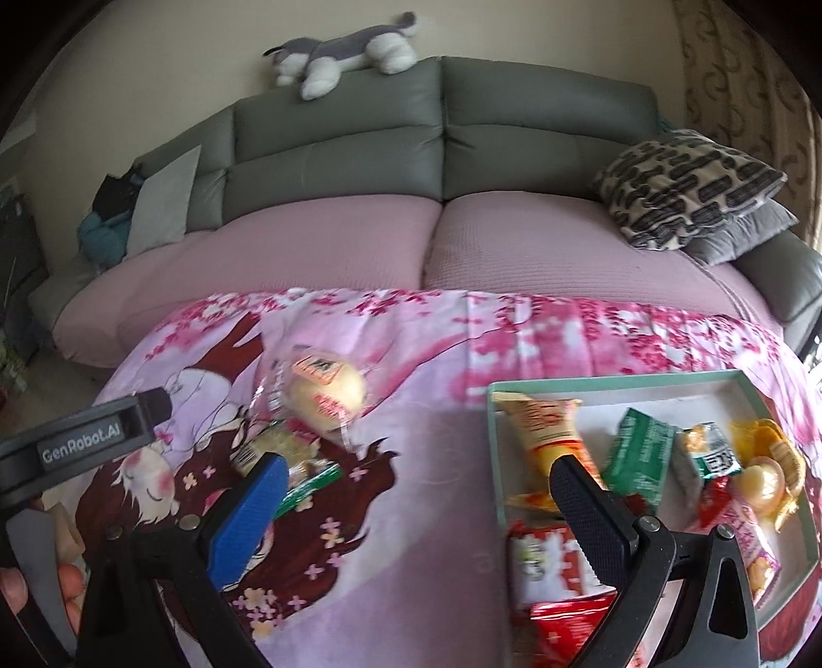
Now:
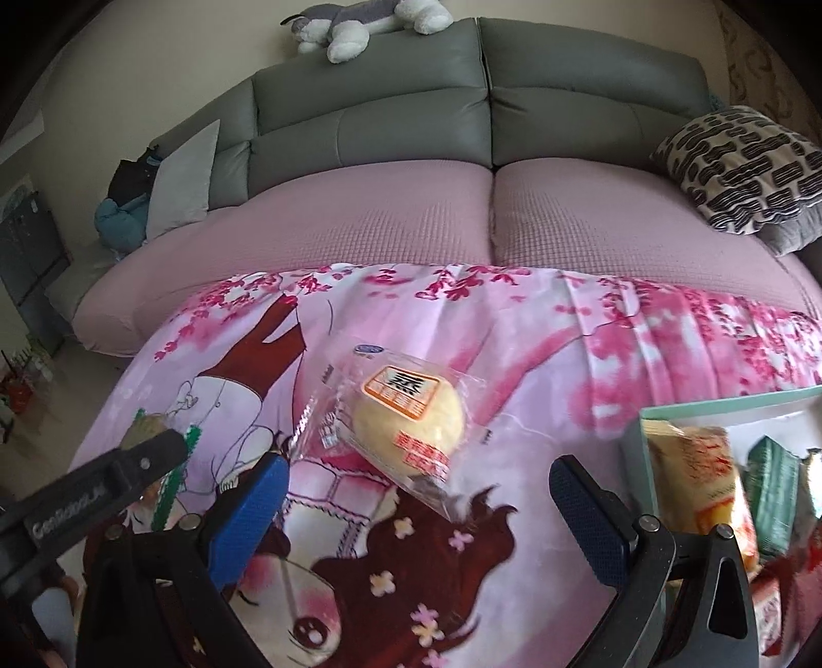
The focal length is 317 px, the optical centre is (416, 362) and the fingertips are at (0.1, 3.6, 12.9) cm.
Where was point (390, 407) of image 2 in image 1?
[309, 378]
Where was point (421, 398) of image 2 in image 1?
[330, 372]
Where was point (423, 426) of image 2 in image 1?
[330, 389]
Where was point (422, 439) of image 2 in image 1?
[329, 397]
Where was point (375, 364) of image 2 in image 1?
[304, 354]
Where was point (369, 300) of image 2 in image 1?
[312, 316]
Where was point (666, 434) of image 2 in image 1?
[511, 399]
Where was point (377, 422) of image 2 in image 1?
[303, 389]
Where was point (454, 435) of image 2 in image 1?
[355, 398]
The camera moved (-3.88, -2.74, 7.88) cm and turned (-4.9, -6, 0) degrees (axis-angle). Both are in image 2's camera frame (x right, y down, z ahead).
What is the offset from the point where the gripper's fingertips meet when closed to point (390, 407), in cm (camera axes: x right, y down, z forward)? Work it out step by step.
In image 1: (309, 378)
Lens distortion: small
Without the rotation = (309, 378) rotated by (4.9, 6, 0) degrees = (345, 351)
Parallax in y = 351 - 407 = -56 px
Pixels from centre = 351 - 362 = -11 px
Depth = (focal length × move down - pixels from centre × move ahead) / parallax = (317 × (-2.74) - (-11) × 7.88) / (-56) = (-868.58 - (-86.68)) / (-56) = -781.9 / (-56) = 14.0 cm
Right of the camera = (x - centre x) × depth / focal length = (390 - 416) × 14.0 / 317 = -1.1 cm
Down from the camera = (y - centre y) × depth / focal length = (407 - 362) × 14.0 / 317 = 2.0 cm
From the fingertips = (right, down, depth) - fingertips = (-1.1, 2.0, 14.0) - (0.1, 3.6, 12.9) = (-1.2, -1.6, 1.1) cm
Would closing now pinch that exact spot? maybe
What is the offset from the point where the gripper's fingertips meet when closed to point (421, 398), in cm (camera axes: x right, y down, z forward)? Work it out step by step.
In image 1: (330, 372)
Lens distortion: small
Without the rotation = (330, 372) rotated by (4.9, 6, 0) degrees = (365, 345)
Parallax in x = 365 - 421 = -56 px
Pixels from centre = 365 - 416 = -51 px
Depth = (focal length × move right - pixels from centre × move ahead) / parallax = (317 × (-3.88) - (-51) × 7.88) / (-56) = (-1229.96 - (-401.88)) / (-56) = -828.08 / (-56) = 14.8 cm
Right of the camera = (x - centre x) × depth / focal length = (421 - 416) × 14.8 / 317 = 0.2 cm
Down from the camera = (y - centre y) × depth / focal length = (398 - 362) × 14.8 / 317 = 1.7 cm
From the fingertips = (right, down, depth) - fingertips = (0.2, 1.7, 14.8) - (0.1, 3.6, 12.9) = (0.1, -1.9, 1.9) cm
Would closing now pinch that exact spot? no
